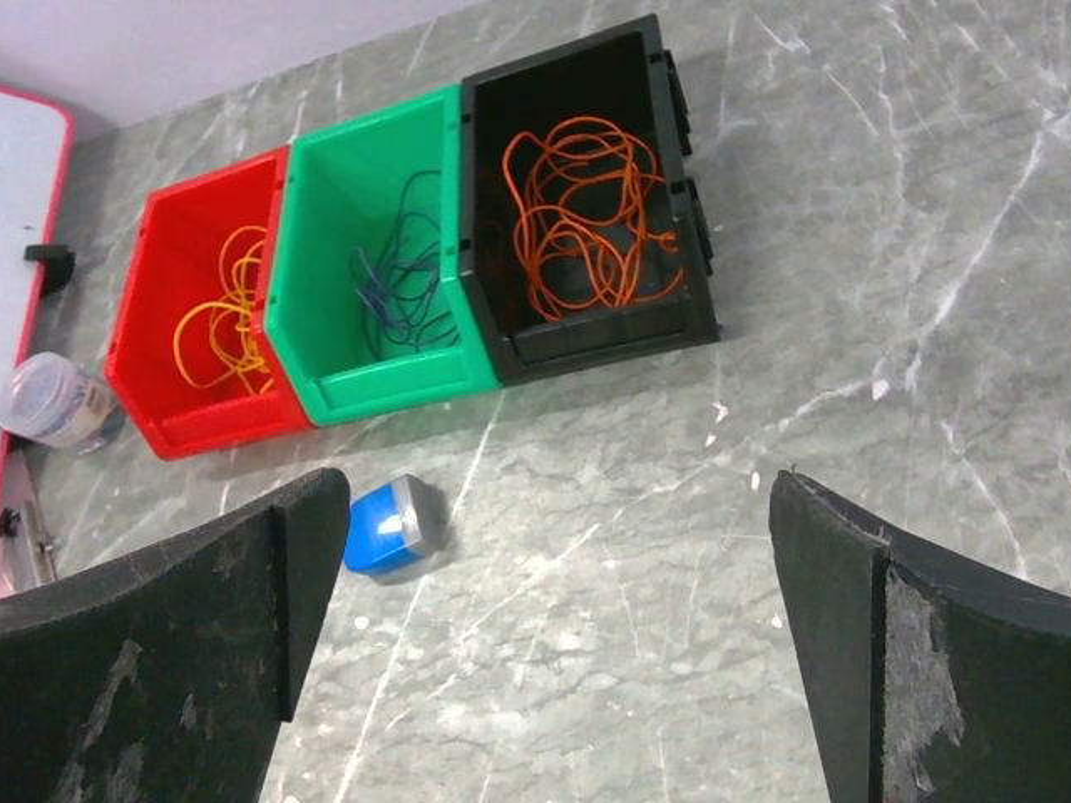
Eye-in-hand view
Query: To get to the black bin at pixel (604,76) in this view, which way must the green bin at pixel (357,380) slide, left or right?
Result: right
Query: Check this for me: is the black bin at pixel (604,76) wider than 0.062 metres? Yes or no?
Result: yes
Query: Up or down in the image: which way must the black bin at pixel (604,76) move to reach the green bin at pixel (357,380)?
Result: down
